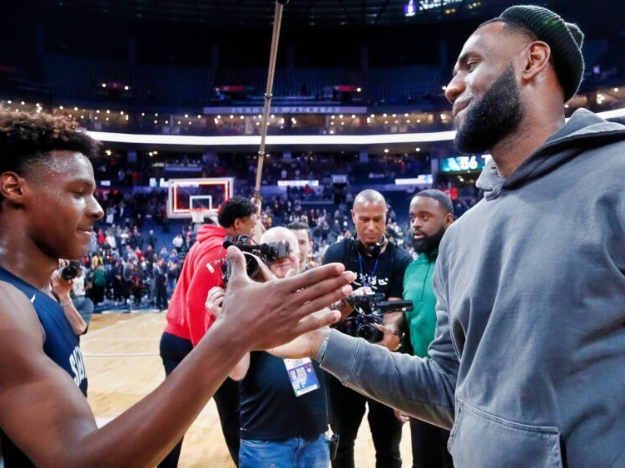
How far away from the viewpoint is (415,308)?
132 inches

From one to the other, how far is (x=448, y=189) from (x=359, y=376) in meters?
29.9

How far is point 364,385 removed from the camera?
1626 millimetres

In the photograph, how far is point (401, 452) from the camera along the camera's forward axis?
4611 mm

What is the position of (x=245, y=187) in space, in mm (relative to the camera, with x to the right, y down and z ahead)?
(-4028, -2815, 31692)

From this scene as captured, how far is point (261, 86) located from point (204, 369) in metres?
36.1

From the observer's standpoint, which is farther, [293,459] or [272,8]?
[272,8]

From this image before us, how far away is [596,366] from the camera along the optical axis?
1.08 meters

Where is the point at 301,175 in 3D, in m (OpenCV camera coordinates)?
(-0.65, -3.70, 33.03)

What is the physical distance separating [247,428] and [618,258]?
205 centimetres

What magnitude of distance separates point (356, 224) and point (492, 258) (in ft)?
9.22

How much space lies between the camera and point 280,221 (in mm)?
27905

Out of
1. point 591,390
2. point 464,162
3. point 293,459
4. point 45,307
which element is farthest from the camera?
point 464,162

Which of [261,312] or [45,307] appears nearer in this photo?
[261,312]

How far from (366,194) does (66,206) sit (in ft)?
9.35

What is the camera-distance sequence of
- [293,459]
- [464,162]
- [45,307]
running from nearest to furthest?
[45,307] → [293,459] → [464,162]

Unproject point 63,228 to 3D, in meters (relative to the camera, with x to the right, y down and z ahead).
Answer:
(-0.73, -0.02, 1.59)

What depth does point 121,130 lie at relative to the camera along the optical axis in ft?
106

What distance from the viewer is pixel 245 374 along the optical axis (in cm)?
267

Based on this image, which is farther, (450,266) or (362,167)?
(362,167)

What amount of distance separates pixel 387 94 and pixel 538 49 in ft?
117

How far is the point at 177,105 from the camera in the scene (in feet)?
111

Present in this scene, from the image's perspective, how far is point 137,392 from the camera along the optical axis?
661 cm
